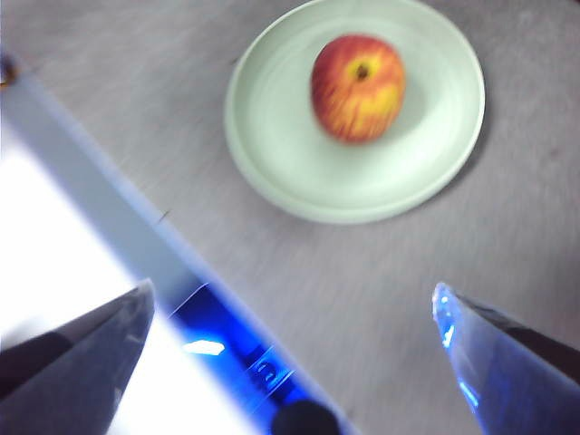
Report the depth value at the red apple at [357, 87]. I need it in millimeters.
The red apple at [357, 87] sits about 273 mm away.
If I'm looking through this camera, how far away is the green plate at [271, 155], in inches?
Somewhere near 13.7 in.
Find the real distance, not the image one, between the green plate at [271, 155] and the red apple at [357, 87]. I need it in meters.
That's roughly 0.104 m.
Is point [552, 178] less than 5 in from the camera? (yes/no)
no
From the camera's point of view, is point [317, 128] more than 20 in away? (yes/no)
no
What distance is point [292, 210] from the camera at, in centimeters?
The depth is 33.2 cm.
